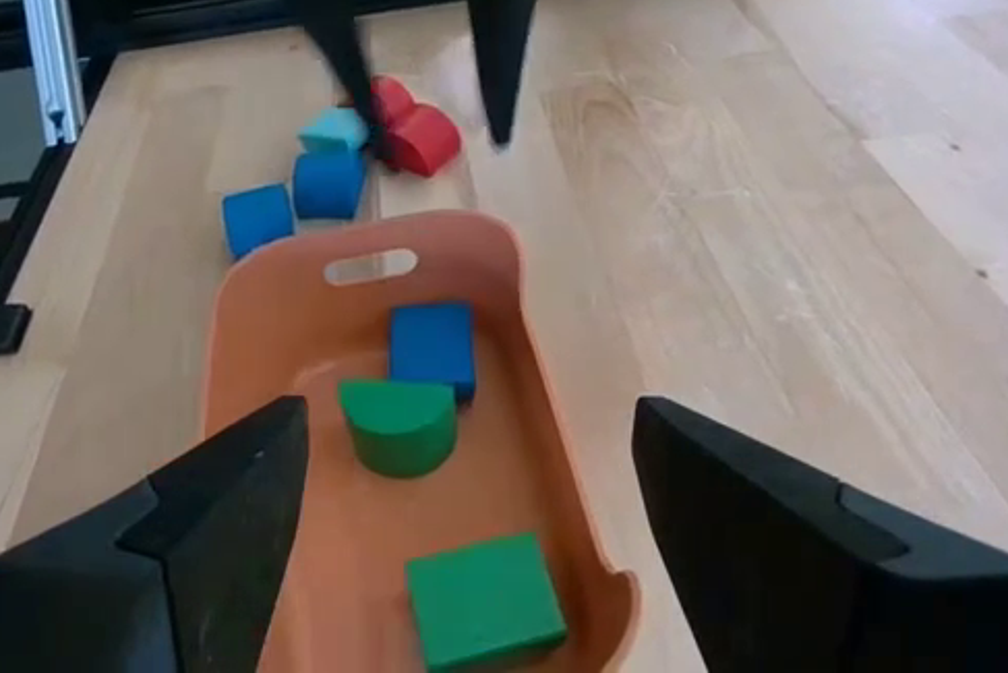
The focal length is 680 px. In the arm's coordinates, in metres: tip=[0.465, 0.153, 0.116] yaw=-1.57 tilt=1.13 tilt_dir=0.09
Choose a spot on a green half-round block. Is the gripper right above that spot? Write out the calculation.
Green half-round block: pixel (396, 413)
Going straight down, the gripper lands at: (518, 615)
Gap right in the image ≈ -0.033 m
Gap up in the image ≈ 0.064 m
Image right, in the arm's axes = (cos(yaw), sin(yaw)) = (cos(-1.57), sin(-1.57)) = (0.001, -1.000)
Image up, in the arm's axes = (-sin(yaw), cos(yaw)) = (1.000, 0.001)
Move = gap right · image right + gap up · image up = -0.033 · (0.001, -1.000) + 0.064 · (1.000, 0.001) = (0.064, 0.033) m
New position = tip + move = (0.465, 0.153) + (0.064, 0.033) = (0.529, 0.186) m
Length of the move = √(0.064² + 0.033²) = 0.072 m
Lined up (within 0.02 m)? 0.072 ≥ 0.02, so no
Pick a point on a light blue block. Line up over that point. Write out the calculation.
Light blue block: pixel (336, 133)
Going straight down, the gripper lands at: (518, 615)
Gap right in the image ≈ -0.067 m
Gap up in the image ≈ 0.237 m
Image right, in the arm's axes = (cos(yaw), sin(yaw)) = (cos(-1.57), sin(-1.57)) = (0.001, -1.000)
Image up, in the arm's axes = (-sin(yaw), cos(yaw)) = (1.000, 0.001)
Move = gap right · image right + gap up · image up = -0.067 · (0.001, -1.000) + 0.237 · (1.000, 0.001) = (0.237, 0.067) m
New position = tip + move = (0.465, 0.153) + (0.237, 0.067) = (0.702, 0.220) m
Length of the move = √(0.237² + 0.067²) = 0.246 m
Already lined up (within 0.02 m)? 0.246 ≥ 0.02, so no
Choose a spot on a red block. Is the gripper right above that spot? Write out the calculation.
Red block: pixel (425, 135)
Going straight down, the gripper lands at: (518, 615)
Gap right in the image ≈ -0.022 m
Gap up in the image ≈ 0.230 m
Image right, in the arm's axes = (cos(yaw), sin(yaw)) = (cos(-1.57), sin(-1.57)) = (0.001, -1.000)
Image up, in the arm's axes = (-sin(yaw), cos(yaw)) = (1.000, 0.001)
Move = gap right · image right + gap up · image up = -0.022 · (0.001, -1.000) + 0.230 · (1.000, 0.001) = (0.230, 0.022) m
New position = tip + move = (0.465, 0.153) + (0.230, 0.022) = (0.695, 0.175) m
Length of the move = √(0.230² + 0.022²) = 0.231 m
Lined up (within 0.02 m)? 0.231 ≥ 0.02, so no
